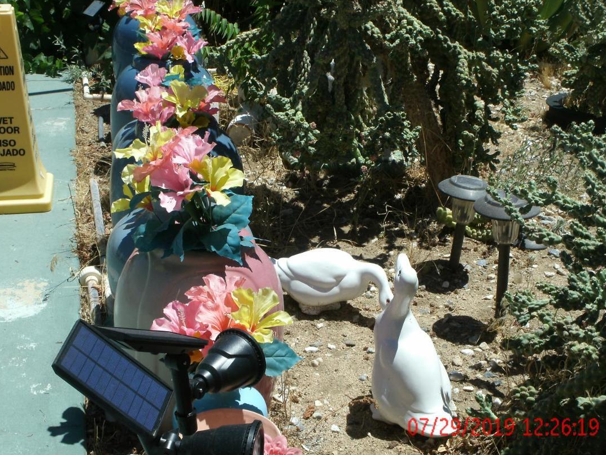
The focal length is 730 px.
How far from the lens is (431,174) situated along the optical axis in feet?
15.9

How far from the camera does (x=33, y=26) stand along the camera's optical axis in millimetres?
7160

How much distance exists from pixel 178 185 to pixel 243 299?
0.51 meters

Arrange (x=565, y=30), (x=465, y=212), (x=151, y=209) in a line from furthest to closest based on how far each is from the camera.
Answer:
1. (x=565, y=30)
2. (x=465, y=212)
3. (x=151, y=209)

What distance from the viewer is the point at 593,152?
2883mm

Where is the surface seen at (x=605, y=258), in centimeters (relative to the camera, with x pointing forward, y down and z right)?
(296, 12, 122)

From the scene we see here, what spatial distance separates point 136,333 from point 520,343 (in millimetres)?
1887

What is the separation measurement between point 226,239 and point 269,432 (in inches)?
26.3

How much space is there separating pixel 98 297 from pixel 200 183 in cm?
154

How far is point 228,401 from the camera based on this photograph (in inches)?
92.8

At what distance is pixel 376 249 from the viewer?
4.48 meters

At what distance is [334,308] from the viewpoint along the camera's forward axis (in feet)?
12.9

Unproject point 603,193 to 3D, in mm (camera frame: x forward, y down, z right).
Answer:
(3125, -147, 1279)

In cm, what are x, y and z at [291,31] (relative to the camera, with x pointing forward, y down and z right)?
(465, -124, -7)

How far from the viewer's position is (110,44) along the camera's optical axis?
7192 mm

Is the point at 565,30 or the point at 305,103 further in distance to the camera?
the point at 565,30

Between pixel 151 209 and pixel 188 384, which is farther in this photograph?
pixel 151 209

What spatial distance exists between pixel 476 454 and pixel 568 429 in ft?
1.23

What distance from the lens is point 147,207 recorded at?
2764mm

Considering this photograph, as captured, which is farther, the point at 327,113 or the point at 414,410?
the point at 327,113

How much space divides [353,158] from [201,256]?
83.7 inches

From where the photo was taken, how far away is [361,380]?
343cm

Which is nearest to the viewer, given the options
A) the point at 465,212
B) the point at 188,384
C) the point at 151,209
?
the point at 188,384
